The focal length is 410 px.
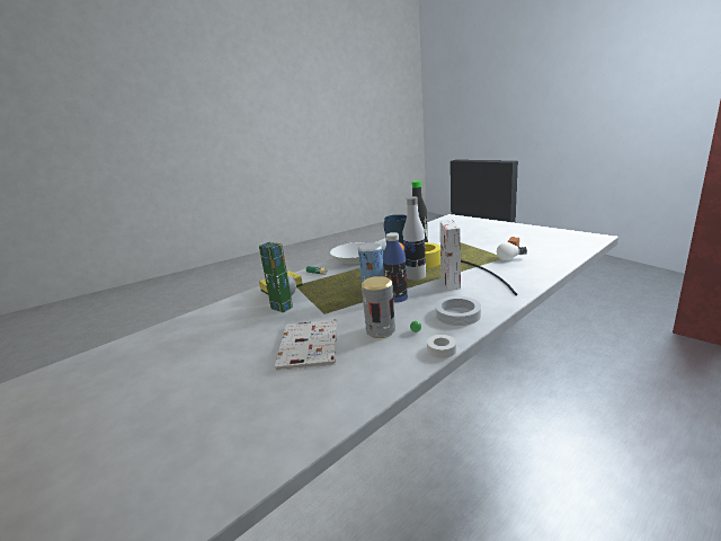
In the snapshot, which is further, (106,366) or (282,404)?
(106,366)

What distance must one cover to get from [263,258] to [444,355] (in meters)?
0.507

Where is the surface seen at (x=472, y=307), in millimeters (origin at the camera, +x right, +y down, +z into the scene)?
(263, 86, 961)

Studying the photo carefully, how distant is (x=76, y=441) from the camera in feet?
2.227

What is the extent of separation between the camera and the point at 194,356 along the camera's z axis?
89.4 cm

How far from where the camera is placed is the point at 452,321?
0.911 metres

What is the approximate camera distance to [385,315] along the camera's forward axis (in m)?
0.870

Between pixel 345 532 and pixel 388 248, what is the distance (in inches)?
34.67

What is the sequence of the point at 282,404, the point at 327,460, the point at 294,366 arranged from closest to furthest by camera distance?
the point at 327,460
the point at 282,404
the point at 294,366

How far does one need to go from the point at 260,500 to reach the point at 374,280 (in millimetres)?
475

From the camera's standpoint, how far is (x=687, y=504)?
121.4 cm

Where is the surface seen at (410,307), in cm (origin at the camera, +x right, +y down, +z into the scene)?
(12.5, 9.1, 101.7)

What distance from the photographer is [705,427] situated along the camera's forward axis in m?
1.472

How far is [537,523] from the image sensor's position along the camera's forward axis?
120.3 cm

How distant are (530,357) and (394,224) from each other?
1.059 m

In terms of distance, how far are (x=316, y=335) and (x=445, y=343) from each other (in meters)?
0.283

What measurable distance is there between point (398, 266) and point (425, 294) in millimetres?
123

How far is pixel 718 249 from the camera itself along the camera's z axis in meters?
1.803

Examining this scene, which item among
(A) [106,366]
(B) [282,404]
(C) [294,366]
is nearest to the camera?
(B) [282,404]

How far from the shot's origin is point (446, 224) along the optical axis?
41.97 inches

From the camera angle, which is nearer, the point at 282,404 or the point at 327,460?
the point at 327,460

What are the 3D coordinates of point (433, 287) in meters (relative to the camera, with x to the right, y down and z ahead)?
(0.197, 0.047, 1.110)

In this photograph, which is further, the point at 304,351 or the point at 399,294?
the point at 399,294
